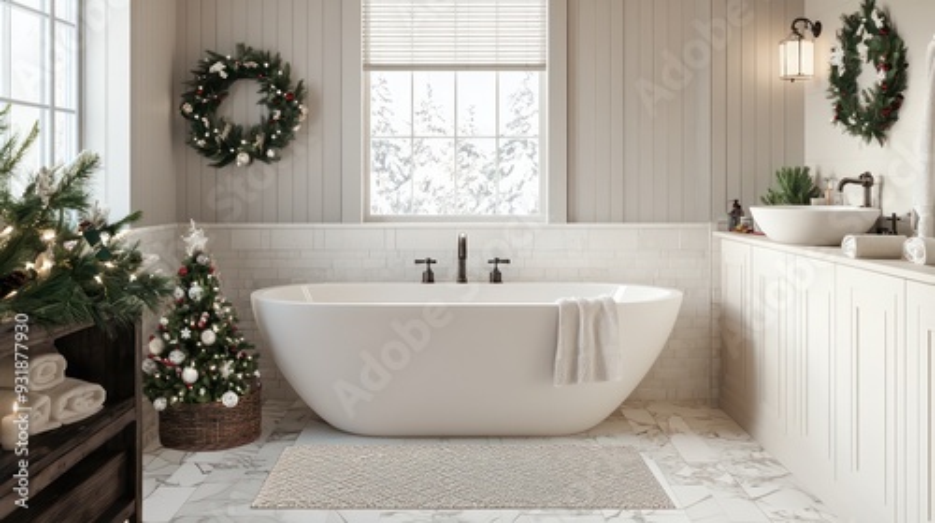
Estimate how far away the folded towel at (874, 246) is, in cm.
359.4
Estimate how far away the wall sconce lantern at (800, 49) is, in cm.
514.1
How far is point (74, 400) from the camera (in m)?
2.736
